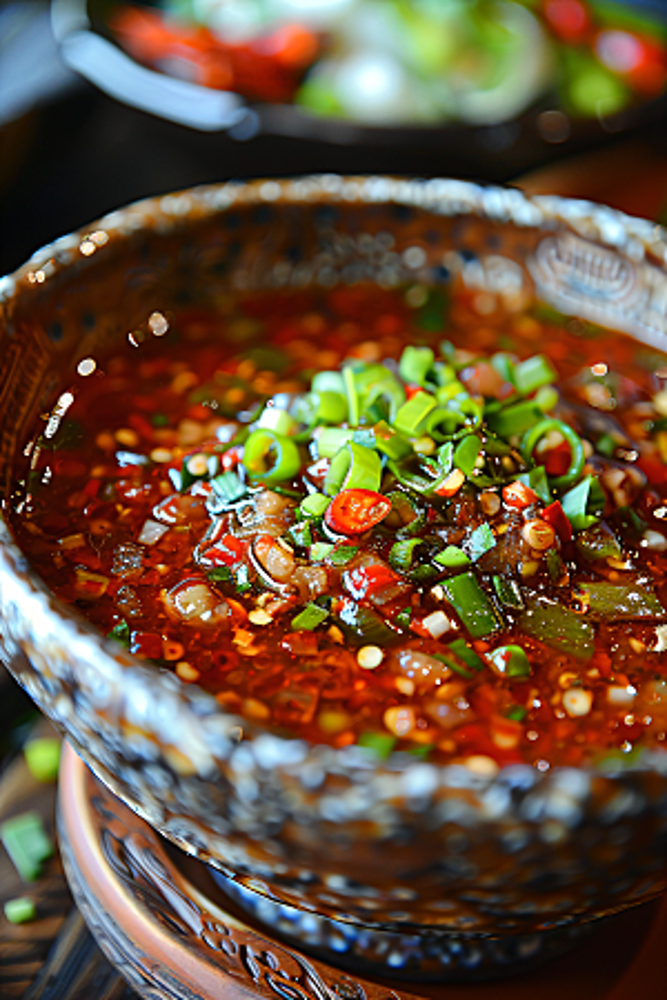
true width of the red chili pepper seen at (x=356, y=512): 0.3 in.
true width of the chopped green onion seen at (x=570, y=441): 0.4 in.
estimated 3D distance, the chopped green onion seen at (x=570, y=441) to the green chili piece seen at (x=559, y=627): 1.7 in.
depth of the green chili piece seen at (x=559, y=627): 8.7 in.
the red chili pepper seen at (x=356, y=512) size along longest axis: 0.5 in.
